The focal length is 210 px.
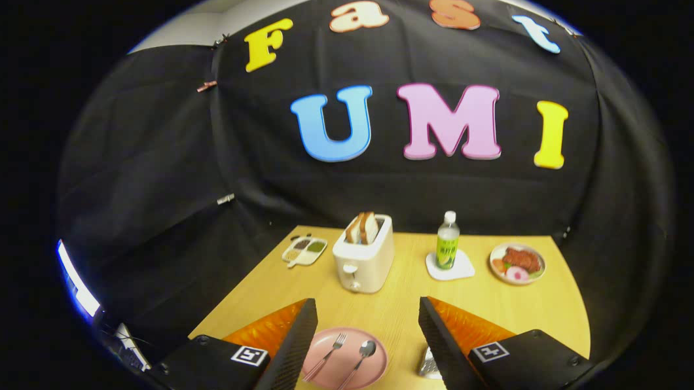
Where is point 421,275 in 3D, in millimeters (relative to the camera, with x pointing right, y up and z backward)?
(220, -276, -572)

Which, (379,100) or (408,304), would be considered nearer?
(408,304)

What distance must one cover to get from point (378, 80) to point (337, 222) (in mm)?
718

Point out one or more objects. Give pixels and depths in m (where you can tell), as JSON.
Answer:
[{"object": "bottle", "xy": [447, 241], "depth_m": 0.523}, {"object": "pink plate", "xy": [345, 360], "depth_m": 0.339}, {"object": "toaster", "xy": [364, 258], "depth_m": 0.493}, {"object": "divided dish", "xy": [304, 249], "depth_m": 0.810}, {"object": "wire cutlery holder", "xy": [430, 365]}]

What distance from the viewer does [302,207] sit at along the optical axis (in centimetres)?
103.8

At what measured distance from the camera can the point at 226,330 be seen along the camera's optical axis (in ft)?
1.48

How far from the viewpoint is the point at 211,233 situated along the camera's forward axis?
0.95 m

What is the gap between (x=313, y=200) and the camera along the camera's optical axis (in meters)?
0.98

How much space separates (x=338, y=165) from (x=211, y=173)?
2.173ft

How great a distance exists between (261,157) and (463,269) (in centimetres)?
99.2

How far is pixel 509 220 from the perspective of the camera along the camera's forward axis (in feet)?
2.19

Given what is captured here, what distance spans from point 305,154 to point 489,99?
73.7 cm

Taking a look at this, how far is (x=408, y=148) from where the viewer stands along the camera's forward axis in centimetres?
71.1

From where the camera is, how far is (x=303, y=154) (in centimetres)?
88.2

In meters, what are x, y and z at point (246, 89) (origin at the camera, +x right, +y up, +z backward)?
(-0.486, 0.586, -0.820)

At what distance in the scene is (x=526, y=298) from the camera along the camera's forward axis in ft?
1.15

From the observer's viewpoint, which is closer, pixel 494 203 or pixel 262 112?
pixel 494 203

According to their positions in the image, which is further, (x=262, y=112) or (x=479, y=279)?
(x=262, y=112)
